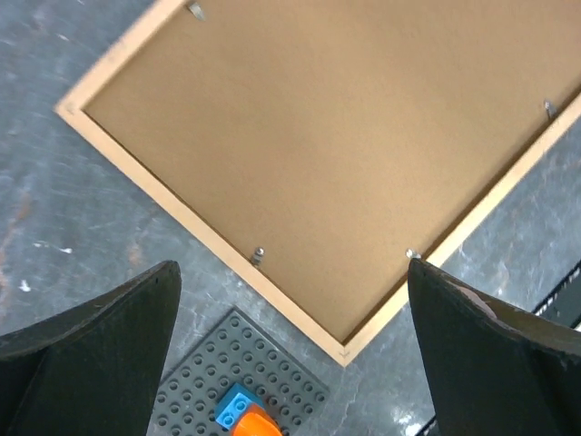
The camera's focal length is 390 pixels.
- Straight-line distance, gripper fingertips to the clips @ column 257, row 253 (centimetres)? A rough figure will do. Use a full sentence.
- The separation between the fingertips and the clips @ column 257, row 253 measures 21 centimetres.
